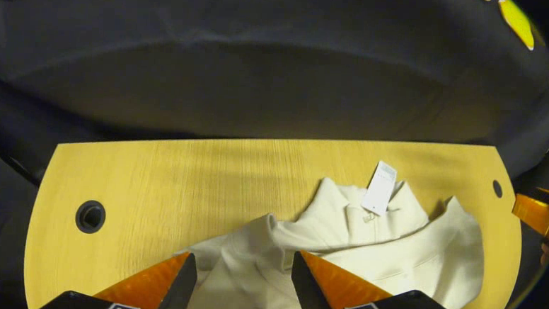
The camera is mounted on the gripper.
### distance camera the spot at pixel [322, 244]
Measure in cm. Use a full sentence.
In this image, the depth of the spot at pixel [322, 244] is roughly 23.5cm.

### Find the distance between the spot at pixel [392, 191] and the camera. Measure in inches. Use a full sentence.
From the lens, the spot at pixel [392, 191] is about 11.5in away.

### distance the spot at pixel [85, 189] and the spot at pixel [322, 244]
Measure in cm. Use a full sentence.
The real-world distance between the spot at pixel [85, 189] and the spot at pixel [322, 244] is approximately 33.7cm.

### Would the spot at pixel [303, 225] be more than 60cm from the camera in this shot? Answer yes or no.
No.

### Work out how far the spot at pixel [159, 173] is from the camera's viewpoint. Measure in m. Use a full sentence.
Relative to the camera, the spot at pixel [159, 173] sits at a depth of 0.280m.

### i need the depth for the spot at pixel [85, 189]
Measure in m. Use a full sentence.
Along the camera's viewing axis, the spot at pixel [85, 189] is 0.244m out.

